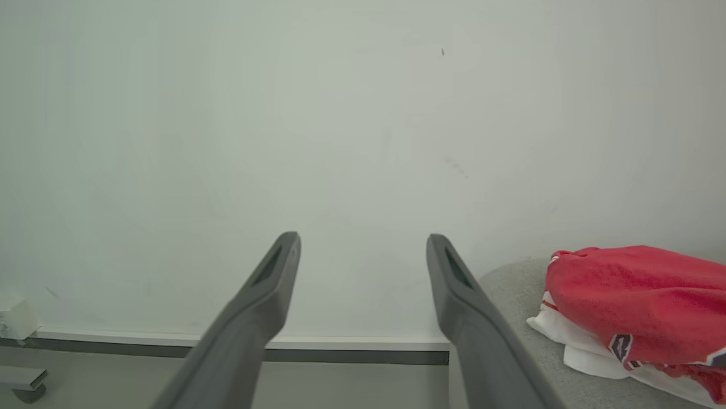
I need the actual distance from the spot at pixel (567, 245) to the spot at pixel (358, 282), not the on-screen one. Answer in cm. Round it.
37
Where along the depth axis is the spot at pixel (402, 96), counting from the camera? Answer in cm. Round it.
47
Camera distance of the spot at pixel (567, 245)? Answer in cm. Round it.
53
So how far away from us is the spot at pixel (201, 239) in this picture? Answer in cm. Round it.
61
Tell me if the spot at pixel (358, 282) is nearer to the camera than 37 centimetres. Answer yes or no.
no
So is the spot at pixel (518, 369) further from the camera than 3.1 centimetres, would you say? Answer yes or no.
yes
